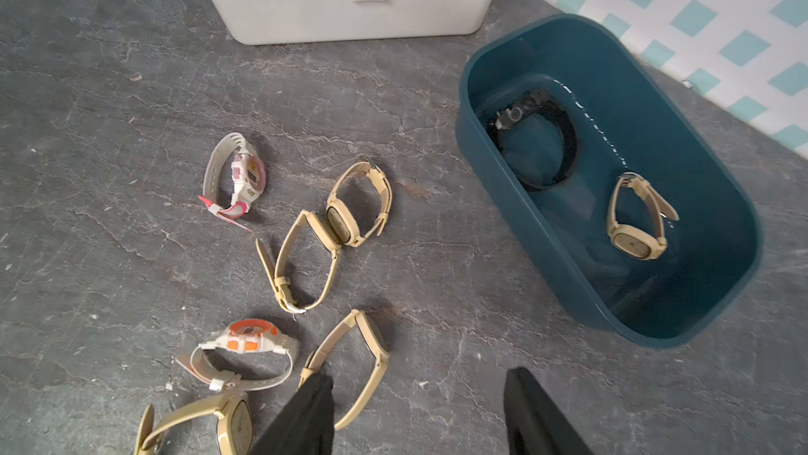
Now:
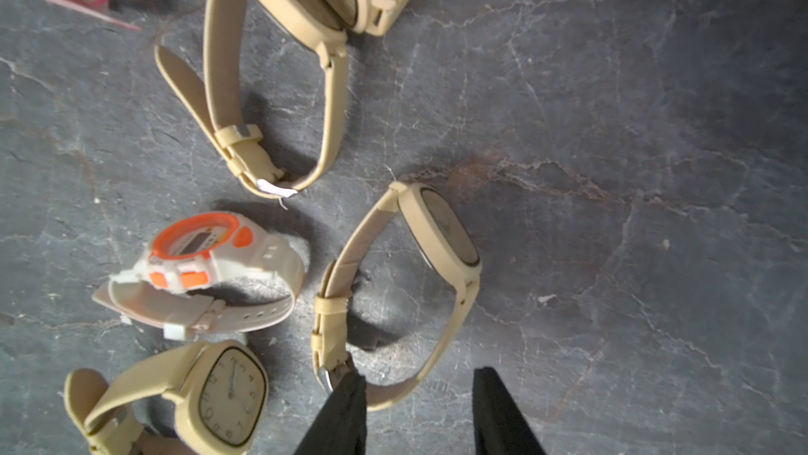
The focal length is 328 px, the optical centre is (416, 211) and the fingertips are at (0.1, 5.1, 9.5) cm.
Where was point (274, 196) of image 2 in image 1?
[293, 312]
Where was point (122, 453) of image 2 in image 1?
out of view
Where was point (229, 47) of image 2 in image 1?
[290, 243]
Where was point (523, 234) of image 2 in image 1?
[412, 345]
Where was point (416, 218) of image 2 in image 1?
[363, 326]
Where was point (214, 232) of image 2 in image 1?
[258, 327]
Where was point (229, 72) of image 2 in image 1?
[286, 253]
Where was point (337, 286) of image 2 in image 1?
[315, 364]
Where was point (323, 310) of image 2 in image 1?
[306, 375]
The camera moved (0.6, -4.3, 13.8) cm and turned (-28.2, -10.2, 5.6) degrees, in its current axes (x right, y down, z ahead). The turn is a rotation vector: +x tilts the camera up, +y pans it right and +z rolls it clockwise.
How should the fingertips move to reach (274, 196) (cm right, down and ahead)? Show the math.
Same point in image 1: (293, 312)
Lens distortion: small
With the camera's turn undone = (293, 312) rotated by (28.2, 10.2, -5.6) degrees = (362, 154)
Disparity in x = 362 - 274 = 88 px
Pixels from centre = 362 - 416 = -54 px
Depth = (focal length × move right - pixels from centre × move ahead) / disparity = (328 × 0.6 - (-54) × 13.8) / 88 = (196.8 - (-745.2)) / 88 = 942 / 88 = 10.7 cm
Right of the camera = (x - centre x) × depth / focal length = (274 - 416) × 10.7 / 328 = -4.6 cm
Down from the camera = (y - centre y) × depth / focal length = (196 - 211) × 10.7 / 328 = -0.5 cm
From the fingertips = (right, down, depth) - fingertips = (-4.6, -0.5, 10.7) - (0.1, 5.1, 9.5) = (-4.7, -5.6, 1.2) cm
Between the fingers? no
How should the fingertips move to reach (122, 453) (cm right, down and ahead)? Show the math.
Same point in image 1: out of view, so can't triangulate
Depth by eye ≈ 13.0 cm
Right of the camera ≈ -11.7 cm
Down from the camera ≈ 9.0 cm
From the fingertips = (right, down, depth) - fingertips = (-11.7, 9.0, 13.0) - (0.1, 5.1, 9.5) = (-11.8, 3.9, 3.5) cm
Between the fingers? no
